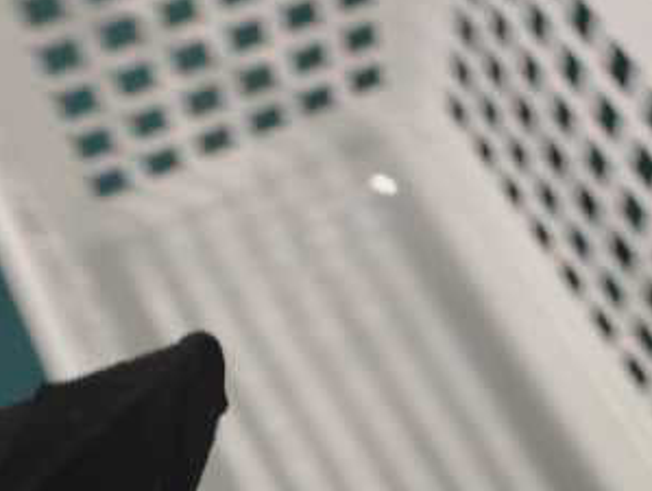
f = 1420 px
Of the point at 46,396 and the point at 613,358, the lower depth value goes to the point at 46,396.
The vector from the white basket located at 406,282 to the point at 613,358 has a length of 6 centimeters.
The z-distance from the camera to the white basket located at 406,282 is 39 centimeters.
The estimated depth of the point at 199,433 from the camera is 15 centimeters.
